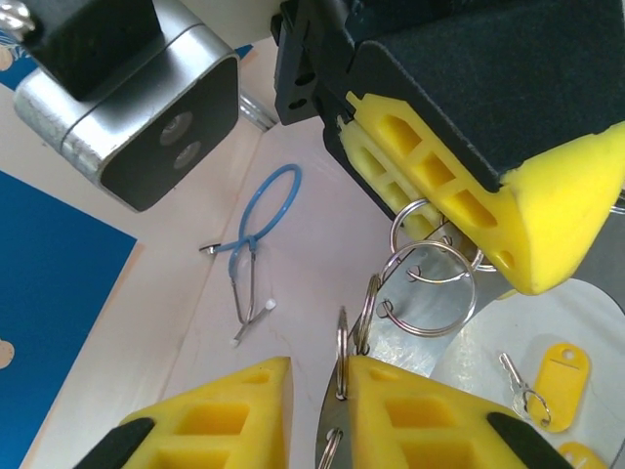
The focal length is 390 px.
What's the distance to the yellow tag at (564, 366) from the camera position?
210mm
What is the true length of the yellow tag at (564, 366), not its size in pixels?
48mm
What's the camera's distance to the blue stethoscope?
603mm
